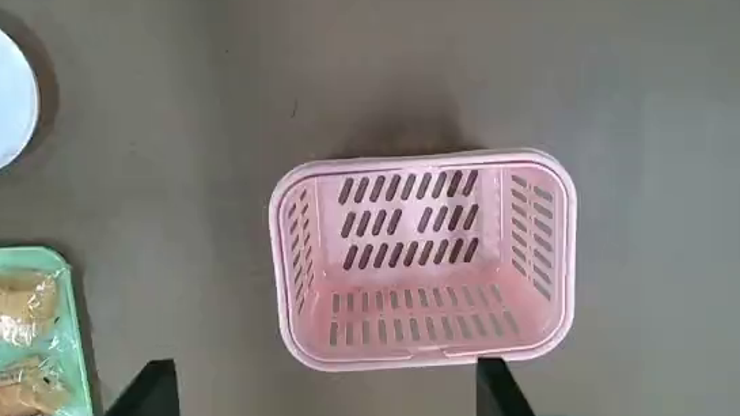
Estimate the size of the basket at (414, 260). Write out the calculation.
Actual size: about 26.8 cm
Opposite edges: (276, 269), (573, 252)
Size in the image = sqrt((573 - 276)^2 + (269 - 252)^2) = 297 px
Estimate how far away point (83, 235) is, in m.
0.628
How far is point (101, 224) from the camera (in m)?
0.625
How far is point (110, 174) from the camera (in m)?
0.612
